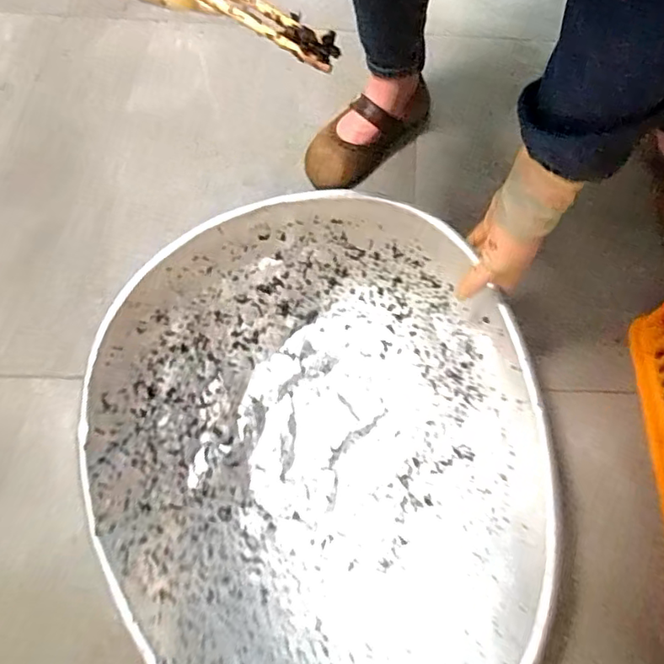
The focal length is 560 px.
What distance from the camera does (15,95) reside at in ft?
3.127

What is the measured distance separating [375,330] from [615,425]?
1.080ft

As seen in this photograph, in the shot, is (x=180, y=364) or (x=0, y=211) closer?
(x=180, y=364)

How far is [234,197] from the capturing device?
0.853 meters

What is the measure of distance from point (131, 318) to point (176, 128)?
1.406ft

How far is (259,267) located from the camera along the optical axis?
2.075 feet

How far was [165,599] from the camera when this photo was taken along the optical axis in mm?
567

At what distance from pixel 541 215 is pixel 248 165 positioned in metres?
0.549

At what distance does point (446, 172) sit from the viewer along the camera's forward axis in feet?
2.643

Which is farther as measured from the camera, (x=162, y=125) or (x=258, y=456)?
(x=162, y=125)

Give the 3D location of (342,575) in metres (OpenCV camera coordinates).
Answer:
(0.019, 0.225, 0.603)

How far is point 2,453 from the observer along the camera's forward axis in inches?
31.38

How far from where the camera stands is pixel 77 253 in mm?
850

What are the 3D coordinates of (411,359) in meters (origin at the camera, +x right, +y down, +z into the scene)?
(0.094, 0.026, 0.639)

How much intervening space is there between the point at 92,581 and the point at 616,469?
2.003 feet

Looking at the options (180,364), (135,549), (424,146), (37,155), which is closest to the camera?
(135,549)

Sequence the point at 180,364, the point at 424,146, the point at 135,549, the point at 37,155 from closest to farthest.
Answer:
the point at 135,549 < the point at 180,364 < the point at 424,146 < the point at 37,155

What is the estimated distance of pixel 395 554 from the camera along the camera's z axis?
59.8 cm

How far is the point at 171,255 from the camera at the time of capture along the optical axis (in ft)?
1.943

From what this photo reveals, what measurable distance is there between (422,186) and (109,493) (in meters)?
0.519

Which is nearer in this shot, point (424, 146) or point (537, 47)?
point (424, 146)

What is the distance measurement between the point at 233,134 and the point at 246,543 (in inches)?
22.82

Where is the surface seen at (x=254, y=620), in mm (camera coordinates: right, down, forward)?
(-59, 247, 580)
